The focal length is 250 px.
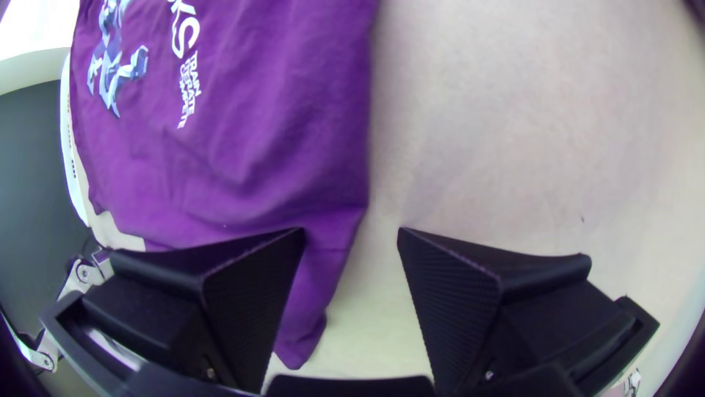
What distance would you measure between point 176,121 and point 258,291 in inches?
4.14

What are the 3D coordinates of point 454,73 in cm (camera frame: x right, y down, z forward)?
(3.9, -3.7, 8.8)

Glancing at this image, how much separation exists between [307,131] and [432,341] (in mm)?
89

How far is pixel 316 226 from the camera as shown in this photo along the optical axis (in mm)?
106

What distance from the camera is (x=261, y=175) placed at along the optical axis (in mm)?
101

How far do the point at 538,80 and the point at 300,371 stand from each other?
0.29 meters

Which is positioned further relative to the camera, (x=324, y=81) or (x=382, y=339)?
(x=382, y=339)

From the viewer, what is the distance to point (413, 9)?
0.280 ft

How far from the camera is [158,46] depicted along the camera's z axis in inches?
4.89

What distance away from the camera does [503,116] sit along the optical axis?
0.282 feet

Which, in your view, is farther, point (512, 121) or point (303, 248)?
point (303, 248)

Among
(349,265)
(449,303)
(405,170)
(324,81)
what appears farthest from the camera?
(349,265)

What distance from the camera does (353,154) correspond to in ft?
0.31

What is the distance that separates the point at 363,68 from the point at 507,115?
0.196 feet

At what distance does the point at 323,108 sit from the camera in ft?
0.29

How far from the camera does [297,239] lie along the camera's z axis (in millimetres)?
97

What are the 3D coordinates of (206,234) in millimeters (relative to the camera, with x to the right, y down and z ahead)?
(-87, 39, 128)

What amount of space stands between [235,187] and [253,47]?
64 millimetres

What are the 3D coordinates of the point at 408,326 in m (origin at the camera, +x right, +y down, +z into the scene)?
(0.033, 0.095, 0.128)

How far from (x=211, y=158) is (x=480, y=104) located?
119mm

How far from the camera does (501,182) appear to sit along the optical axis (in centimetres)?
9.3

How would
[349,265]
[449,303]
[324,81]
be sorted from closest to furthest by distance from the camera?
[449,303], [324,81], [349,265]
